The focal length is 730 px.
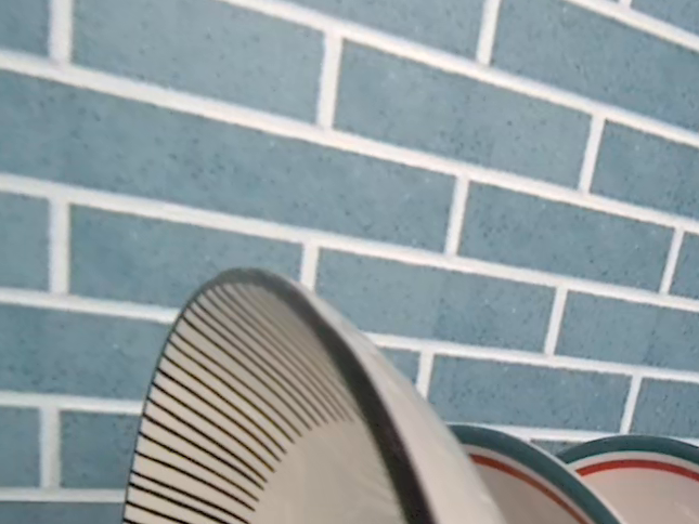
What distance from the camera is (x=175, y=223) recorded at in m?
0.355

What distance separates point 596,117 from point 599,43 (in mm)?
32

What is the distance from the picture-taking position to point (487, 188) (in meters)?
0.370

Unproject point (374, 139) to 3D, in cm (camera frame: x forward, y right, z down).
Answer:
(35.9, 1.5, -5.0)

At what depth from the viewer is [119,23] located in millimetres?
340

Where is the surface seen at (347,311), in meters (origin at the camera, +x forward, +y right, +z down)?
(0.373, 0.001, 0.023)

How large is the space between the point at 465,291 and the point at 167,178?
136mm

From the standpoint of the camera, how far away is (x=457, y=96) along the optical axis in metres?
0.359

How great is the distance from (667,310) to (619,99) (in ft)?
0.375

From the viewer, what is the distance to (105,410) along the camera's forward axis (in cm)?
36.6

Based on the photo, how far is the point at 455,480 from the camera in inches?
3.37

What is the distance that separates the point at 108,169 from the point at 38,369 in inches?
3.30

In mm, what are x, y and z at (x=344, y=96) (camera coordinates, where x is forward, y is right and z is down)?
(354, 2, -65)

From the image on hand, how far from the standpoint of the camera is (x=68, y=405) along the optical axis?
14.31 inches

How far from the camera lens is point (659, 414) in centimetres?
41.1

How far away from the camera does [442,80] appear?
1.171 ft
